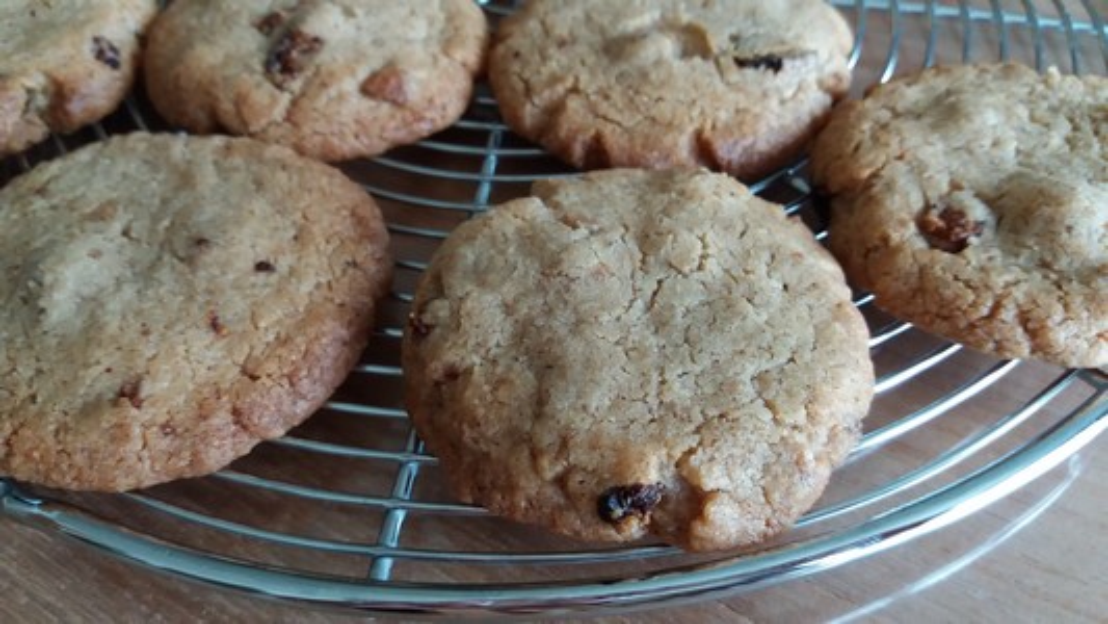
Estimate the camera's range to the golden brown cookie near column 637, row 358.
24.0 cm

